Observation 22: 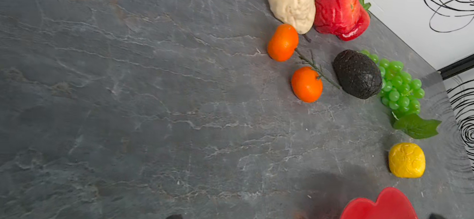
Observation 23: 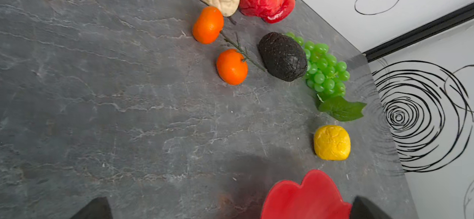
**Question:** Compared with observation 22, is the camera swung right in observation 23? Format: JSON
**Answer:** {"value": "yes"}

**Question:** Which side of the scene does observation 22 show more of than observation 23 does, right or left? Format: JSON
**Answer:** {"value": "left"}

